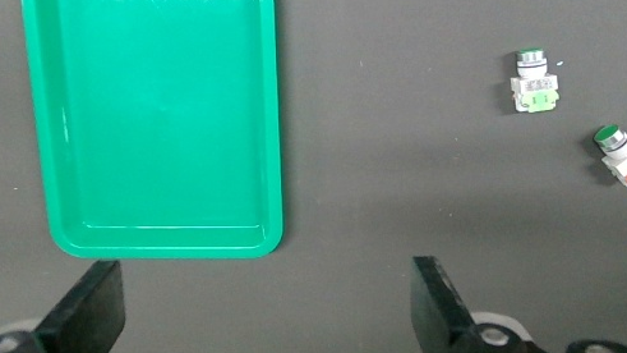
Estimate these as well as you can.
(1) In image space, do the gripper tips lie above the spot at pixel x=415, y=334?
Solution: yes
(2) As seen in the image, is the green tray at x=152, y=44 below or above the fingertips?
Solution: above
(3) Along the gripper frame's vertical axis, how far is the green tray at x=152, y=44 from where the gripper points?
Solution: 94 mm up
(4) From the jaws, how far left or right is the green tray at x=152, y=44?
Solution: 151 mm to the left
